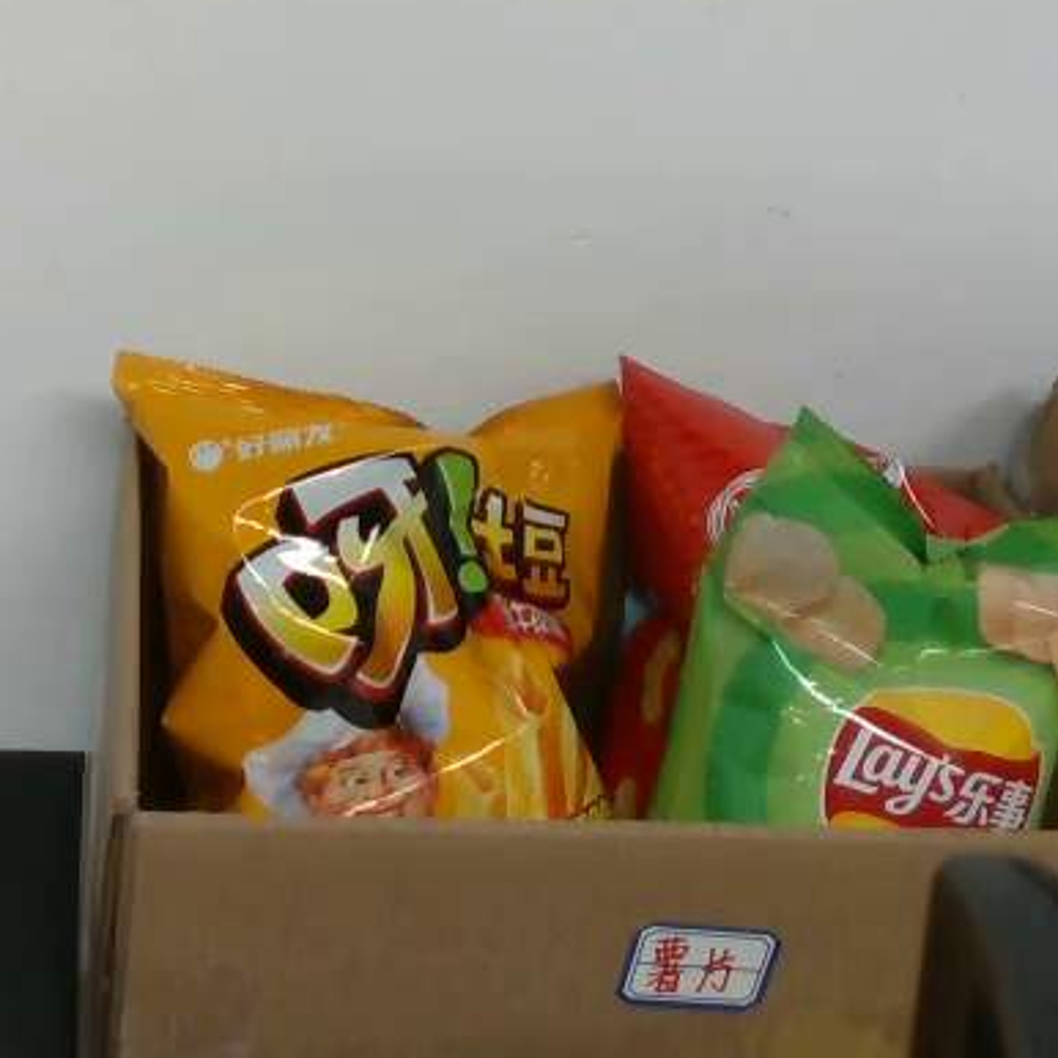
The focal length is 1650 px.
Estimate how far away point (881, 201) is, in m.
0.567
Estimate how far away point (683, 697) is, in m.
0.488
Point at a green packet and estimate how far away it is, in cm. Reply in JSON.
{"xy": [883, 670], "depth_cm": 46.2}
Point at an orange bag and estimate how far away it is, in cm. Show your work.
Location: (382, 585)
Opposite edges: (166, 583), (599, 598)
Span in pixels = √((599 − 166)² + (598 − 583)²) = 433 px
Real span ≈ 14.6 cm
Distance from the camera = focal length × real span / span in pixels = 1650 × 14.6 / 433 = 55.6 cm
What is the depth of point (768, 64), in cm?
53.9
